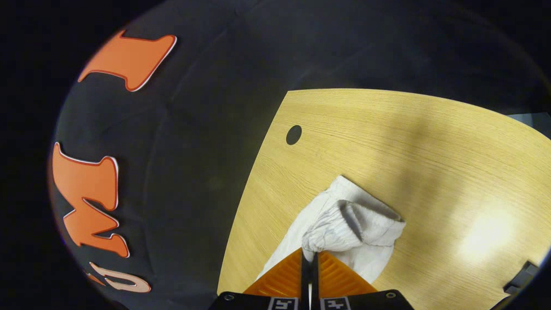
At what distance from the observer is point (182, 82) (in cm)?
35.4

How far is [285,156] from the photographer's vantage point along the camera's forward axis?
413 mm

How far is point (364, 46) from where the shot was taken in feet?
1.344

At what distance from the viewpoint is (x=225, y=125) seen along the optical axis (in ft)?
1.533

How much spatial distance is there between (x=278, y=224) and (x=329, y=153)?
0.668 feet

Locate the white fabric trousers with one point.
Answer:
(352, 227)

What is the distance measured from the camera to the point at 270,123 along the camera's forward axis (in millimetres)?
536

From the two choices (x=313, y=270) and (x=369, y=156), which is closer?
(x=313, y=270)

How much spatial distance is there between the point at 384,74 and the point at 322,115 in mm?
344

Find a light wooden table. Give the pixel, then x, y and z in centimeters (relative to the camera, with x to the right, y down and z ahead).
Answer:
(448, 153), at (21.1, -1.1, 13.9)

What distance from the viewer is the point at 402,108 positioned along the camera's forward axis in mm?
215

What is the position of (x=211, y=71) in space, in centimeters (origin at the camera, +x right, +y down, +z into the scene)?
(-17.4, -24.5, 38.6)

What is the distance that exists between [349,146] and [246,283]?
0.512 m

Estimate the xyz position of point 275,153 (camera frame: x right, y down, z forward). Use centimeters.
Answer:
(0.0, -0.3, 45.5)

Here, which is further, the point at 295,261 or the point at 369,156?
the point at 369,156

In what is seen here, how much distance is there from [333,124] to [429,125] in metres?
0.181

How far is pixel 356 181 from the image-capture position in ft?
0.797

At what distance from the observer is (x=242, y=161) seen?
51.7cm
